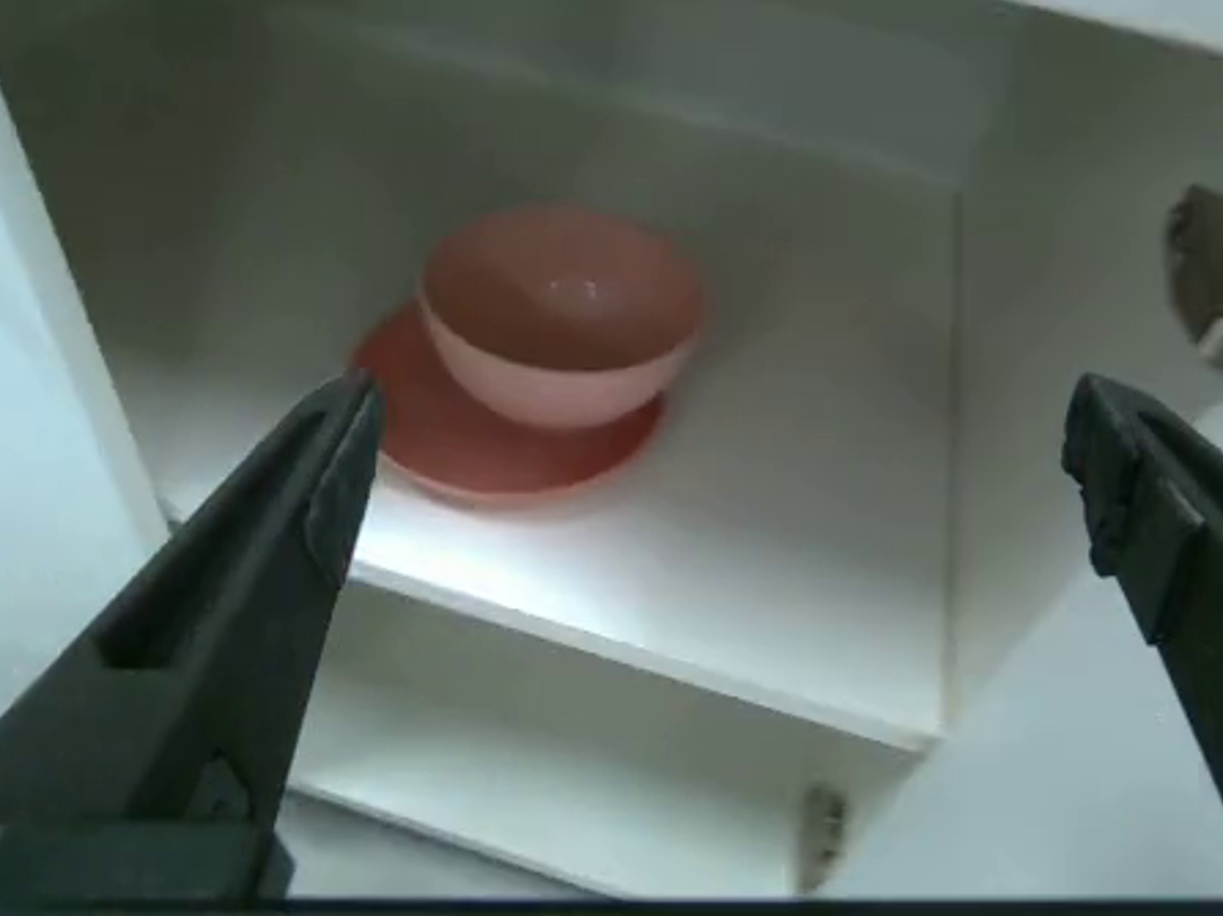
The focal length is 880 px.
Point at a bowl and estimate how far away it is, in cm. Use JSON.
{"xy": [558, 294], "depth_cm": 49.3}
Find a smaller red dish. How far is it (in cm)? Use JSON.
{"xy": [486, 462], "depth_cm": 42.7}
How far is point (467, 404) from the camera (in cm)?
44.7
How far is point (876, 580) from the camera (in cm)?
42.6
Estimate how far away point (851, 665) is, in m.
0.395
